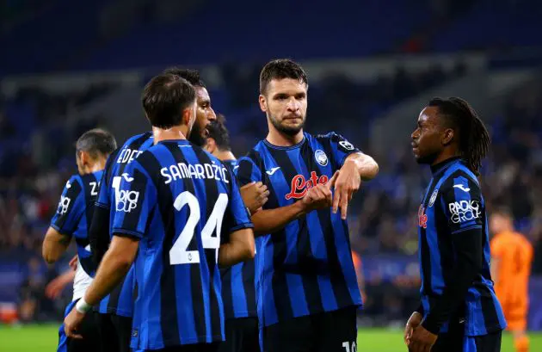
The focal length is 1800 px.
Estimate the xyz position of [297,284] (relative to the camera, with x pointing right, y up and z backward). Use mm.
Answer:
(161, -664, -11008)

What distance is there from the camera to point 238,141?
1793 inches

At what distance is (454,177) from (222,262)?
1.58 m

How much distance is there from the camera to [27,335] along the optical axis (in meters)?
33.6

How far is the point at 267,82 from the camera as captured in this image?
37.4 ft

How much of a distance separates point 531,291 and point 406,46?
82.2 feet

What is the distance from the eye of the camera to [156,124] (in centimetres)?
895

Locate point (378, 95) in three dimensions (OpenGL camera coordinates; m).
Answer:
(3.18, 2.38, -52.87)

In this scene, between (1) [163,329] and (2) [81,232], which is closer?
(1) [163,329]

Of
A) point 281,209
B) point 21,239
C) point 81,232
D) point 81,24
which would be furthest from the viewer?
point 81,24

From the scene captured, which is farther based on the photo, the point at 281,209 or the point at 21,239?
the point at 21,239

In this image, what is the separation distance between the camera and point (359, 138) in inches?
1912

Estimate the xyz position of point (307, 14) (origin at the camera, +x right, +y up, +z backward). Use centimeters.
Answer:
(136, 601, -6675)

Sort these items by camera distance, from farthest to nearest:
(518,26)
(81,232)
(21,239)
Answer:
(518,26) > (21,239) > (81,232)

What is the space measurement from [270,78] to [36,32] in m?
61.9

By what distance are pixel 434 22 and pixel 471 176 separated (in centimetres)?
5135

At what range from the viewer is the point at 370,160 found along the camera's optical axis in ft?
36.0

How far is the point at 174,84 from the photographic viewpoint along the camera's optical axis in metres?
8.84

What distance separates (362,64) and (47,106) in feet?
34.0

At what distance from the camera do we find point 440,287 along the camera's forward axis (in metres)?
10.00

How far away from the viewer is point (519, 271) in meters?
26.8

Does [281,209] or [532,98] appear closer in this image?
[281,209]

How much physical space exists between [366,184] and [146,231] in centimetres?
3432
